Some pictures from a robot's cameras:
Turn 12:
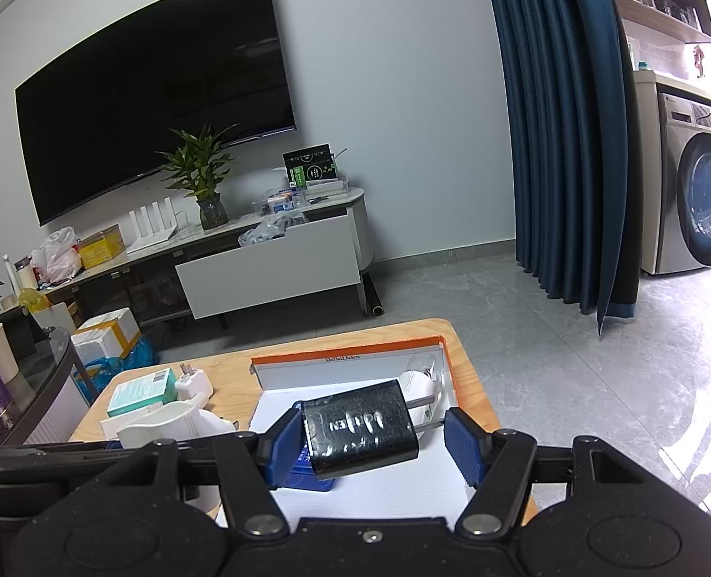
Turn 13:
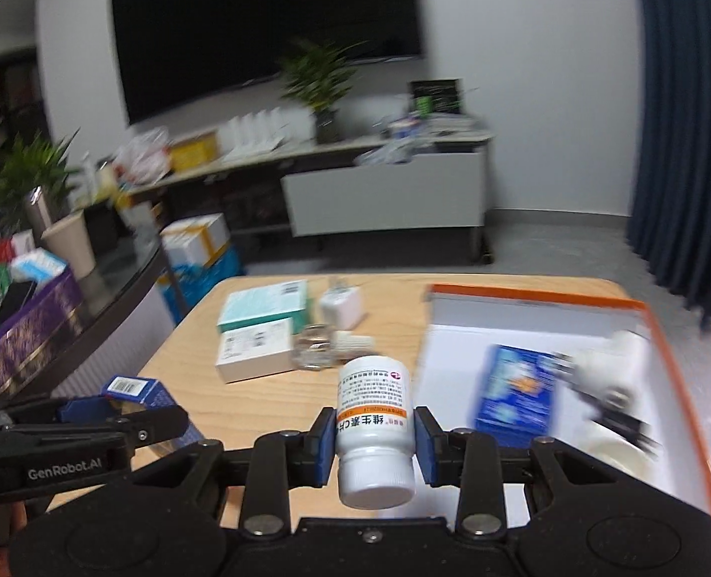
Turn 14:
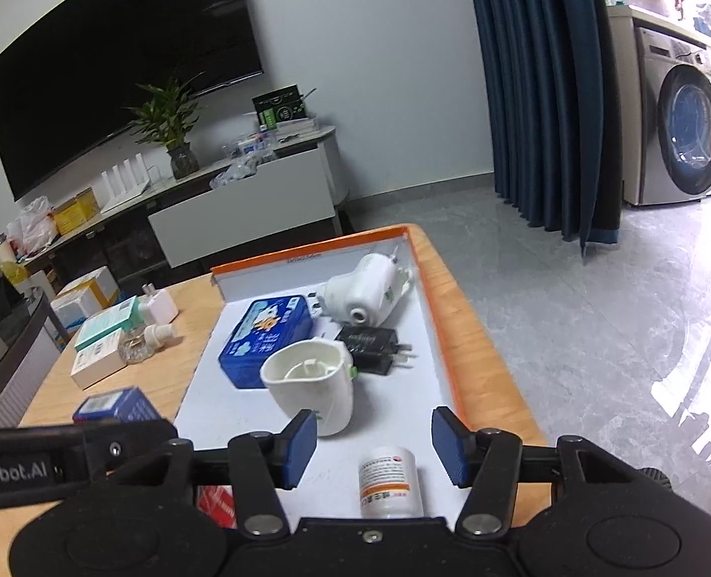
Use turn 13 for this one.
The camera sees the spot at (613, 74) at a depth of 106 cm.
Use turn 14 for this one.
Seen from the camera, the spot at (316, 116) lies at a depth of 146 cm.
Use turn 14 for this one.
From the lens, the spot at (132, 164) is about 135 cm away.
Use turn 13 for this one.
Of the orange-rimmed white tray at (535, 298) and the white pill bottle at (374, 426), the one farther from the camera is the orange-rimmed white tray.
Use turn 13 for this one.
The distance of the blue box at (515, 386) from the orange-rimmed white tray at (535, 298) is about 12 cm.
